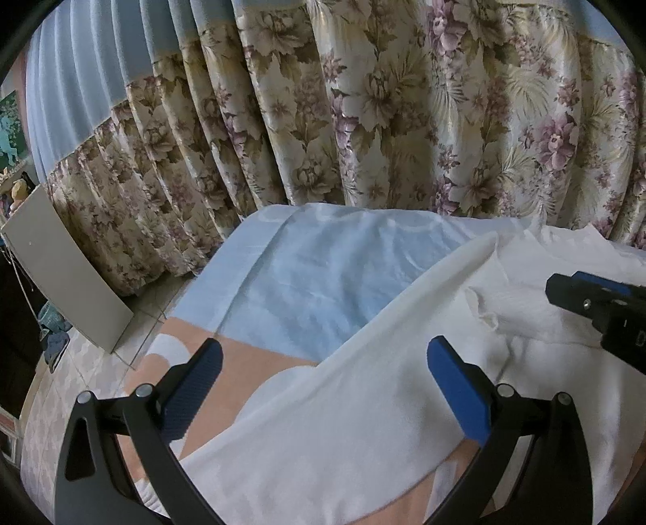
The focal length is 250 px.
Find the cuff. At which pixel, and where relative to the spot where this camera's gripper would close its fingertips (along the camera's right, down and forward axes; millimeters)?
(485, 307), offset (161, 7, 76)

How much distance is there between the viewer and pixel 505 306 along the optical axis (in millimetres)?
201

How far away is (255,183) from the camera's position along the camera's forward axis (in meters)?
0.58

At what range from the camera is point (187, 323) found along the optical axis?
0.25 meters

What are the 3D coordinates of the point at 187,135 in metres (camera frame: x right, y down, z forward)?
(-0.353, -0.337, 0.508)

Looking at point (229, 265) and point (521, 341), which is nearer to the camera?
point (521, 341)

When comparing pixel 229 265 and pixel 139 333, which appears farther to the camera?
pixel 139 333

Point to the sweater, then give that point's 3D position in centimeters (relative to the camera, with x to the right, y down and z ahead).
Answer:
[363, 404], at (3.1, 10.7, 16.8)

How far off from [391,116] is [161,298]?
1.39m

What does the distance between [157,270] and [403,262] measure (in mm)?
1427

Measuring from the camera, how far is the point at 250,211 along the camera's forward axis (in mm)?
655

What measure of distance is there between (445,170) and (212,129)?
0.54 metres

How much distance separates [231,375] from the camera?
20.4 cm

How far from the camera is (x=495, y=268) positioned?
0.759 feet

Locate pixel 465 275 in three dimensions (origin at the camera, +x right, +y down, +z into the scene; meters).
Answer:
(0.148, 0.011, 0.230)

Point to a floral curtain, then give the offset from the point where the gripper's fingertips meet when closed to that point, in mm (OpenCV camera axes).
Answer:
(363, 121), offset (73, -295, 263)

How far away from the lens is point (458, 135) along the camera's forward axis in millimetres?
382

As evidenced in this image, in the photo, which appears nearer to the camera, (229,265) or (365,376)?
(365,376)

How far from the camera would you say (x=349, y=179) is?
1.591 ft

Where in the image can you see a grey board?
(69, 279)

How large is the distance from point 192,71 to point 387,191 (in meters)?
0.54
